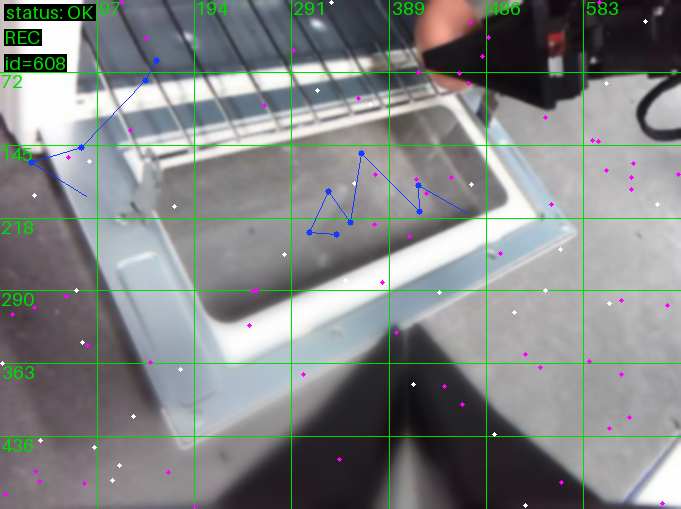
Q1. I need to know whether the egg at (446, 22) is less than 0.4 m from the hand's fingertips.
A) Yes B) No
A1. A

